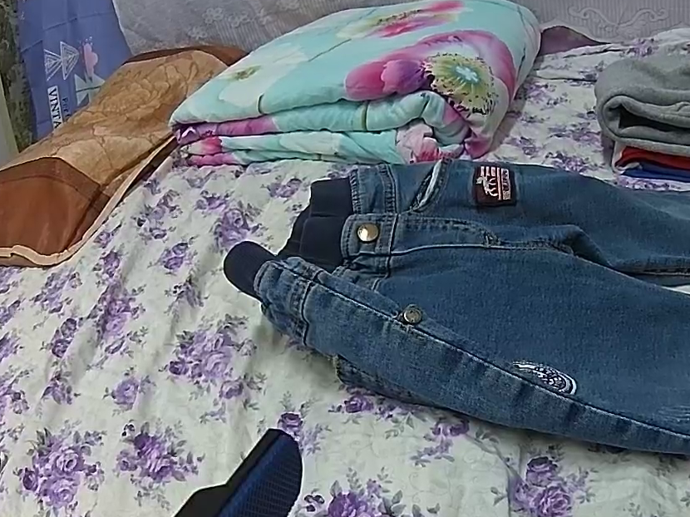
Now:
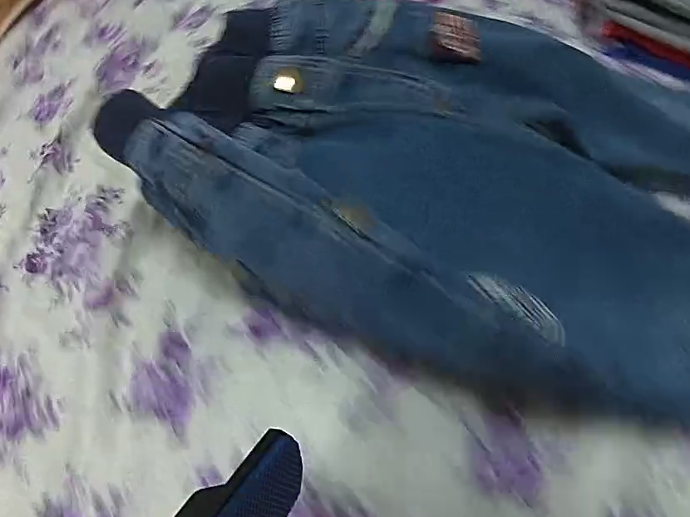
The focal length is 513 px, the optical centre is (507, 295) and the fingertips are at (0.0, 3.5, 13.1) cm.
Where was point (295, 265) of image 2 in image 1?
[376, 354]
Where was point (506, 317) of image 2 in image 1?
[536, 386]
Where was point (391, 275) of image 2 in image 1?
[445, 360]
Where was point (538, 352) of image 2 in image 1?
[562, 410]
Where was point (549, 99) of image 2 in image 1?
[571, 223]
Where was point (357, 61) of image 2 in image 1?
[419, 213]
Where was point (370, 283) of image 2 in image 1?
[430, 365]
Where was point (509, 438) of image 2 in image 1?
[540, 472]
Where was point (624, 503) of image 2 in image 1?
[636, 515]
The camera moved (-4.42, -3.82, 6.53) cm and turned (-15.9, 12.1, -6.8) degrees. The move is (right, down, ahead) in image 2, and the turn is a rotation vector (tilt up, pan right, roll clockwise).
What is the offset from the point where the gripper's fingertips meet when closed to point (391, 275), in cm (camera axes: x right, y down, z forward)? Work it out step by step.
Match in image 1: (445, 360)
Lens distortion: small
With the camera's turn undone = (445, 360) rotated by (15.9, -12.1, 6.8) degrees = (330, 201)
Parallax in y = 201 - 275 = -74 px
Pixels from centre = 201 - 295 = -94 px
Depth = (focal length × move down - pixels from centre × move ahead) / parallax = (513 × (-3.82) - (-94) × 6.53) / (-74) = (-1959.66 - (-613.82)) / (-74) = -1345.84 / (-74) = 18.2 cm
Right of the camera = (x - centre x) × depth / focal length = (391 - 507) × 18.2 / 513 = -4.1 cm
Down from the camera = (y - centre y) × depth / focal length = (275 - 295) × 18.2 / 513 = -0.7 cm
Offset = (right, down, depth) - fingertips = (-4.1, -0.7, 18.2) - (0.0, 3.5, 13.1) = (-4.1, -4.2, 5.1) cm
If I closed now, would that point be between the fingertips? no
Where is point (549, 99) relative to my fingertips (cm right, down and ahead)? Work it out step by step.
Match in image 1: (571, 223)
Lens distortion: small
With the camera's turn undone = (571, 223) rotated by (15.9, -12.1, 6.8) degrees = (480, 71)
Parallax in x = 480 - 549 = -69 px
Pixels from centre = 480 - 507 = -27 px
Depth = (focal length × move right - pixels from centre × move ahead) / parallax = (513 × (-4.42) - (-27) × 6.53) / (-69) = (-2267.46 - (-176.31)) / (-69) = -2091.15 / (-69) = 30.3 cm
Right of the camera ≈ 2.6 cm
Down from the camera ≈ -12.2 cm
Offset = (right, down, depth) - fingertips = (2.6, -12.2, 30.3) - (0.0, 3.5, 13.1) = (2.6, -15.7, 17.2) cm
If I closed now, would that point be between the fingertips? no
